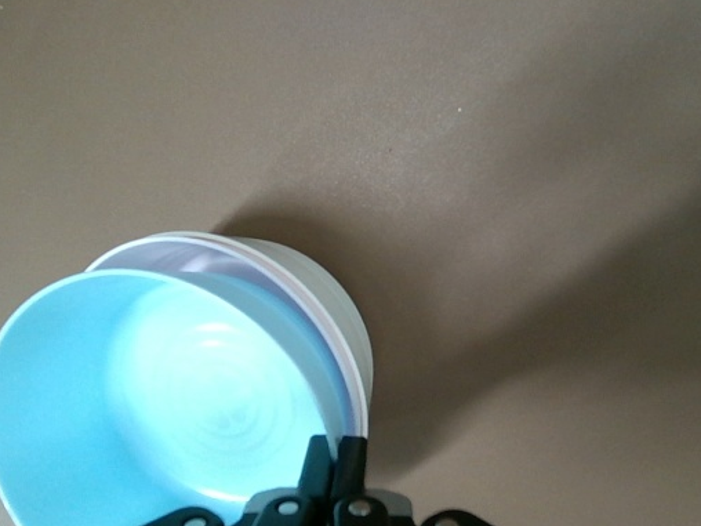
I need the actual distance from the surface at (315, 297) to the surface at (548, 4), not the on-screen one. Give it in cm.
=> Approximately 12.0 cm.
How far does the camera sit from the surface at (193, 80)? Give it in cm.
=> It's roughly 21.5 cm from the lens.
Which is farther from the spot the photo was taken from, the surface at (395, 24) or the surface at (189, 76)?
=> It's the surface at (189, 76).
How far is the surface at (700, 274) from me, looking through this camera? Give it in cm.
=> It's 16.8 cm away.
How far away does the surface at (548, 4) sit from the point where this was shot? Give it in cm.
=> 16.8 cm or so.
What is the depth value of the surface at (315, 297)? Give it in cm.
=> The camera is 17.7 cm from the surface at (315, 297).
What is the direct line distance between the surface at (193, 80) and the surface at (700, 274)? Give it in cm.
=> 19.7 cm
